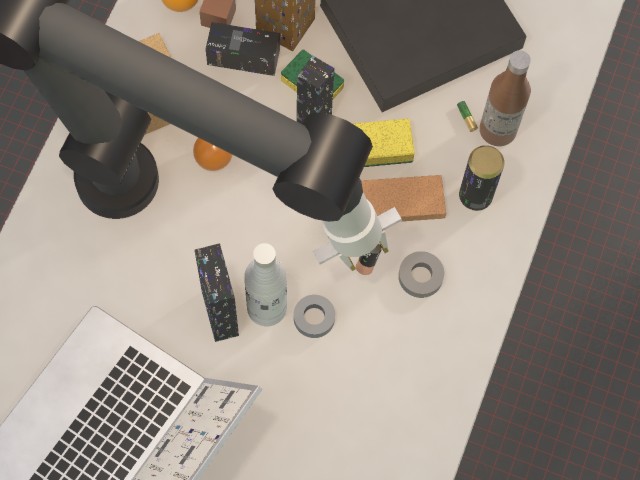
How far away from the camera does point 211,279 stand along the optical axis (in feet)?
6.468

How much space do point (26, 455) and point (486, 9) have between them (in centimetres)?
99.5

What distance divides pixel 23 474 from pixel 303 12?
82.2 cm

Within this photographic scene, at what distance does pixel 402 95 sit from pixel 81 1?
1.141m

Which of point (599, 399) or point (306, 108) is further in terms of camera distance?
point (599, 399)

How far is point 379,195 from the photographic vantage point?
7.200ft

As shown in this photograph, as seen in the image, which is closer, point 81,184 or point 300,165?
point 300,165

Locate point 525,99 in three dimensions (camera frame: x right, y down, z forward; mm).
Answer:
(305, -208, 2122)

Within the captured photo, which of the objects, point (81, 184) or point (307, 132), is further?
point (81, 184)

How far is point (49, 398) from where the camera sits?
2.080 m

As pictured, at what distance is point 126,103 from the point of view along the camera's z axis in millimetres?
2039

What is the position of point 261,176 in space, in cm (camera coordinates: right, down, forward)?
(-9.1, -9.9, 222.5)

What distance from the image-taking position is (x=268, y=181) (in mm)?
2223

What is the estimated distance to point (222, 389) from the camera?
6.606 ft

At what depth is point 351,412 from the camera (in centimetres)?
209.4

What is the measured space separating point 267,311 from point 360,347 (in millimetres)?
159

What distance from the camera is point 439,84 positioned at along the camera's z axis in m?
2.280
